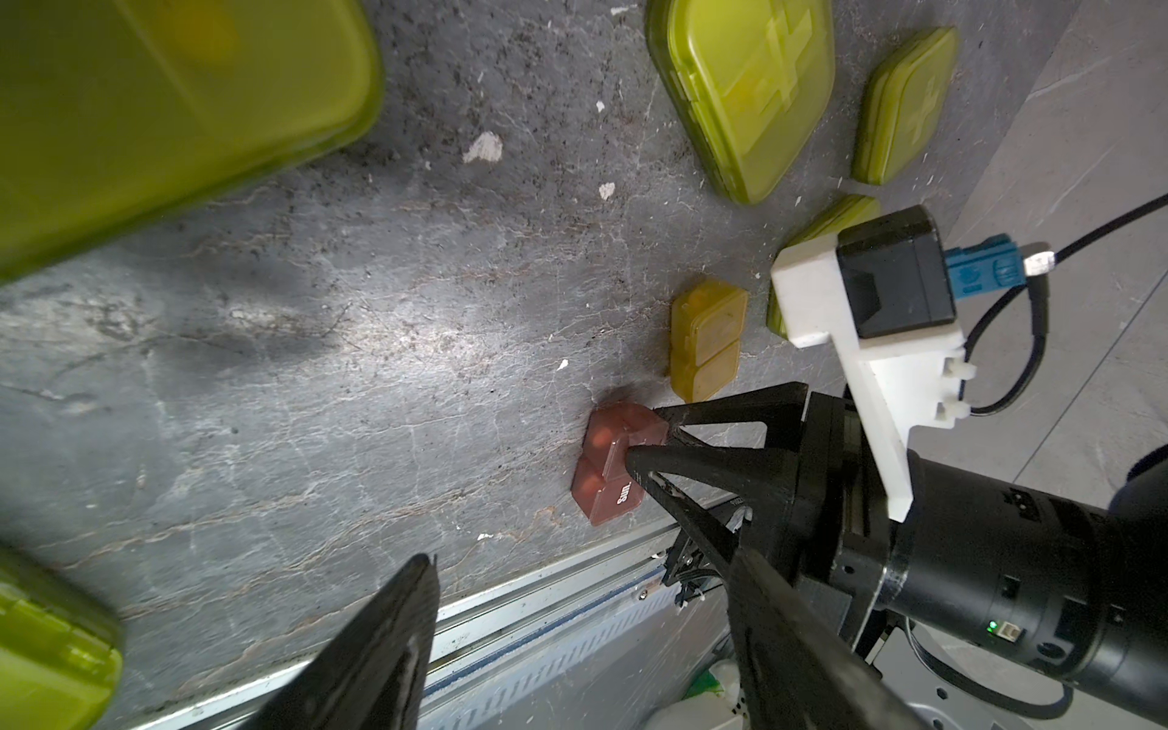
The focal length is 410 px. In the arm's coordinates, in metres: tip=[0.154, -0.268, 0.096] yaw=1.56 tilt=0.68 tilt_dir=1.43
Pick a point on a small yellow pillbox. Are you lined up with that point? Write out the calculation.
Small yellow pillbox: pixel (704, 342)
Going straight down, the gripper lands at: (441, 397)
Offset right in the picture ≈ 0.124 m
Offset up in the picture ≈ -0.012 m (as if seen from straight overhead; perspective puts the point's pixel above the landing spot)
Picture right, in the arm's axes = (cos(yaw), sin(yaw)) = (cos(1.56), sin(1.56)) = (0.011, 1.000)
Picture up, in the arm's axes = (-sin(yaw), cos(yaw)) = (-1.000, 0.011)
Move = offset right * picture right + offset up * picture up = 0.124 * (0.011, 1.000) + (-0.012) * (-1.000, 0.011) = (0.013, 0.124) m
Goal = tip + move = (0.154, -0.268) + (0.013, 0.124) = (0.167, -0.144) m
Length of the move = sqrt(0.013^2 + 0.124^2) = 0.125 m
Lined up (within 0.02 m)? 0.125 >= 0.02, so no
